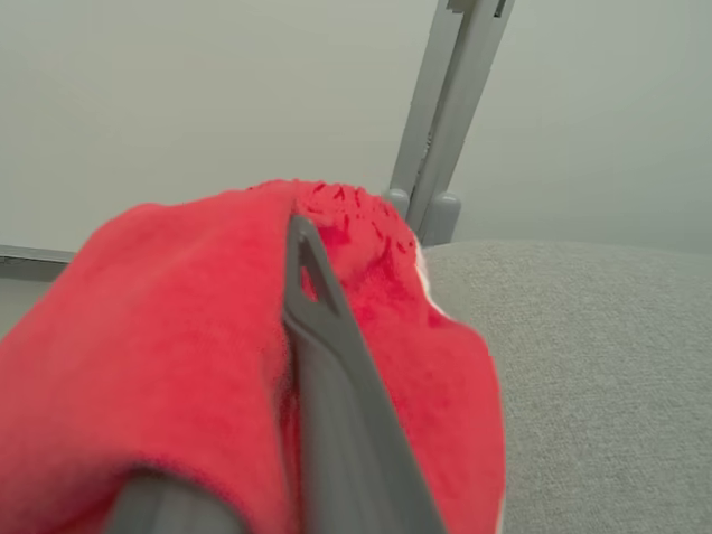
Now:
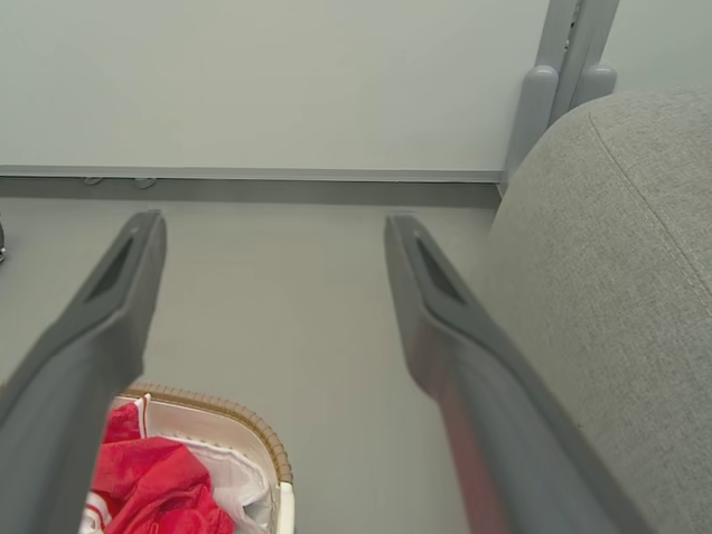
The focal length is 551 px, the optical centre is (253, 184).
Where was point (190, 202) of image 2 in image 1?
[48, 284]
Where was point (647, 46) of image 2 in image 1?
[487, 182]
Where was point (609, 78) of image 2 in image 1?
[454, 207]
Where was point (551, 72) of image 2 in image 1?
[403, 195]
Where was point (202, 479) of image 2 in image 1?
out of view
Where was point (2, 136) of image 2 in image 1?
out of view
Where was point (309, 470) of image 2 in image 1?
out of view
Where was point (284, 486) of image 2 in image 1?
out of view
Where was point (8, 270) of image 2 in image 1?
out of view
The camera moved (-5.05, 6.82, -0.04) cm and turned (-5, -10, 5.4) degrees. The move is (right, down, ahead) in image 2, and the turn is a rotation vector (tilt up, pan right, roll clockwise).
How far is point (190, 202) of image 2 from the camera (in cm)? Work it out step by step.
Same point in image 1: (48, 284)
Lens distortion: small
With the camera's turn undone = (48, 284) rotated by (5, 10, -5.4) degrees = (161, 245)
Shift in y = 245 - 202 = 43 px
Pixels from centre = 245 - 184 = 61 px
Depth = (focal length * move down - pixels from centre * move ahead) / shift = (551 * 6.82 - 61 * (-0.04)) / 43 = (3757.82 - (-2.44)) / 43 = 3760.26 / 43 = 87.4 cm
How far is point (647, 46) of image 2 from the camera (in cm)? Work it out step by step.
Same point in image 1: (487, 182)
Lens distortion: too large to triangulate
Depth ~ 64.0 cm
